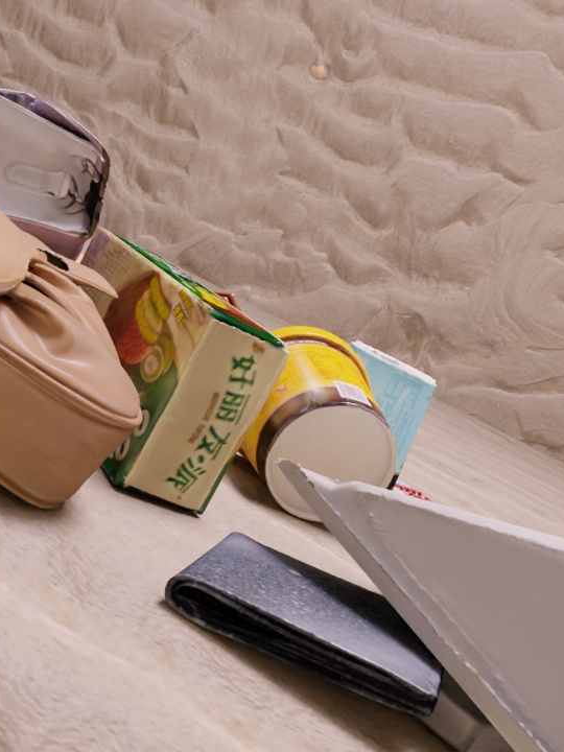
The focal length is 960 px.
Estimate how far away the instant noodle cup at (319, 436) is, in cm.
69.7
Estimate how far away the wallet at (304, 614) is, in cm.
43.6
